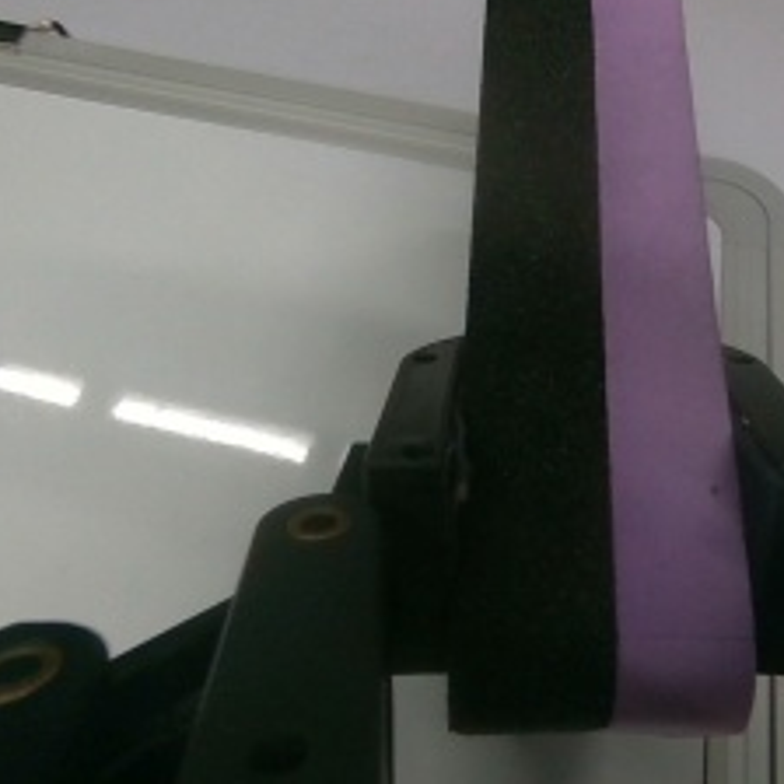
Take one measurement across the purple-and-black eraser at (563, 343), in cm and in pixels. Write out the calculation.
True size: about 3.0 cm
Opposite edges: (463, 343), (719, 343)
Apparent size = 719 - 463 = 256 px
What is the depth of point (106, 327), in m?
0.15
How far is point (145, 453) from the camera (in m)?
0.14
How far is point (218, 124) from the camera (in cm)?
18.0
